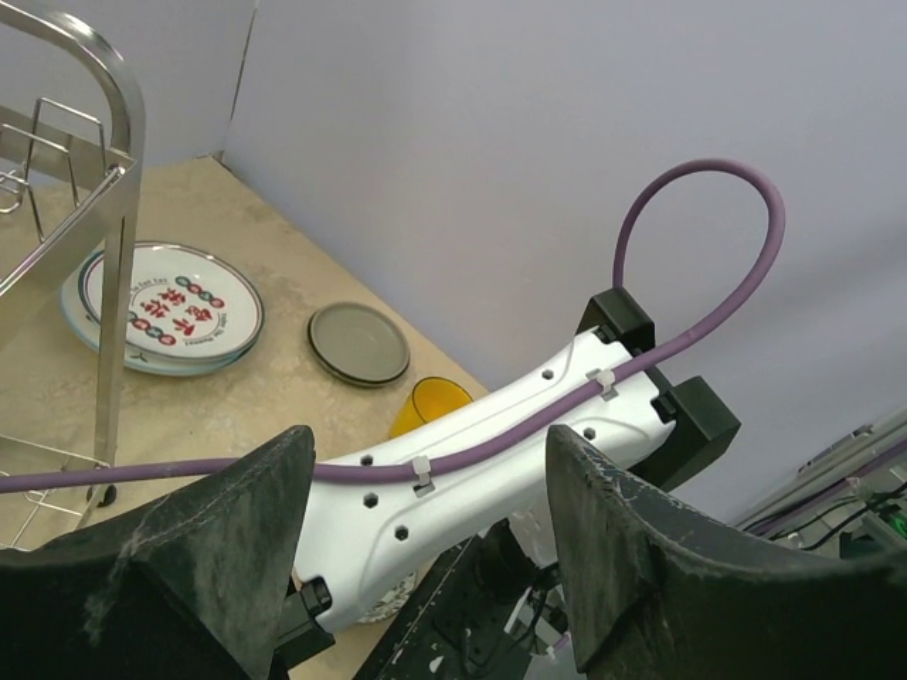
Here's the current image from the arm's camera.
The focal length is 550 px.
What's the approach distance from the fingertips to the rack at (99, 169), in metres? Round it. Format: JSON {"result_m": 0.18}
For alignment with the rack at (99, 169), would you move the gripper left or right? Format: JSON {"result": "left"}
